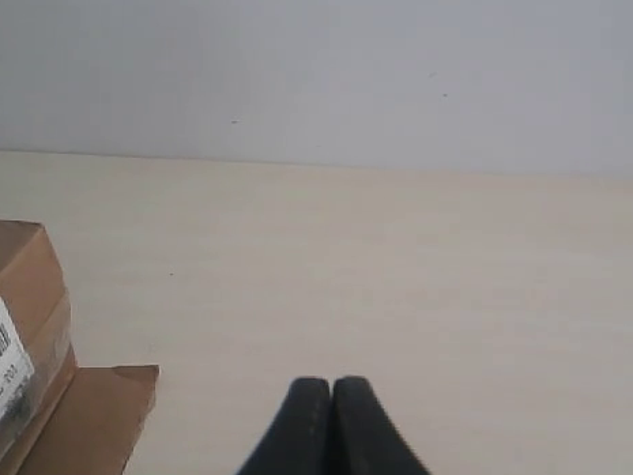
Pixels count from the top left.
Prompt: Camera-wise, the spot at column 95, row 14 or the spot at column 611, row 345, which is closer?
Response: The spot at column 611, row 345.

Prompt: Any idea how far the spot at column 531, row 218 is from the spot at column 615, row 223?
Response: ~73 mm.

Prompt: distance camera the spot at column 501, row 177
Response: ~676 mm.

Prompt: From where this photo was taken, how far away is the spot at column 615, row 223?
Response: ~594 mm.

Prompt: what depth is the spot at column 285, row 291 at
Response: ~491 mm.

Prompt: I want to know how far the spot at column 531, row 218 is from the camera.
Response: ~601 mm.

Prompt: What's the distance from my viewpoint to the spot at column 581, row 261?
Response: ~537 mm.

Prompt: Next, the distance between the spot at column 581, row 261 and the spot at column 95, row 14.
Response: ~478 mm.

